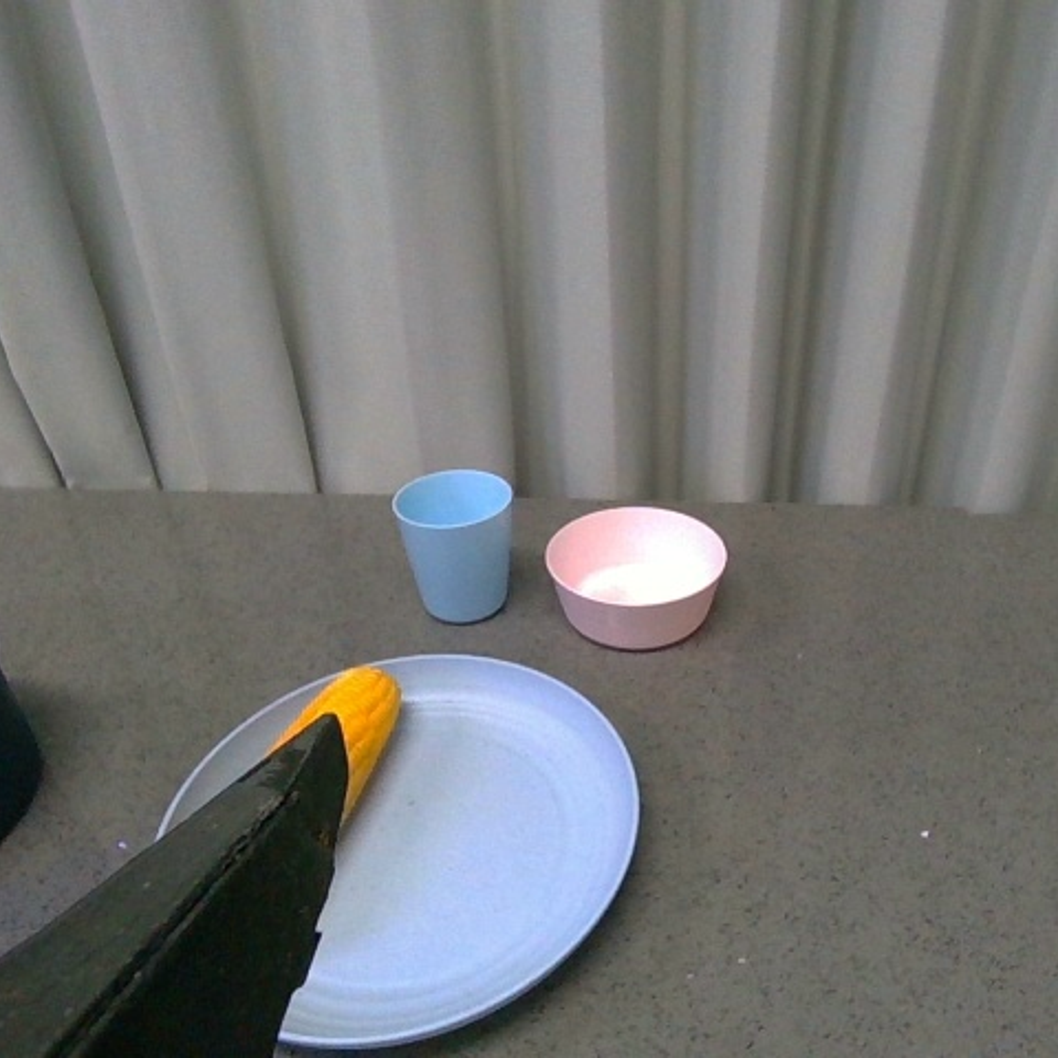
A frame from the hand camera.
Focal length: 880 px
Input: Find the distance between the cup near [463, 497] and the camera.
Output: 61.0 centimetres.
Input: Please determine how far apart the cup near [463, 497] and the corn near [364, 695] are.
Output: 18.3 centimetres.
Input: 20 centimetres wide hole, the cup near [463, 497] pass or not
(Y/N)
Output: Y.
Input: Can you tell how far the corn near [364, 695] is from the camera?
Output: 46.9 centimetres.
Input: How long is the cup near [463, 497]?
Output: 10.5 centimetres.
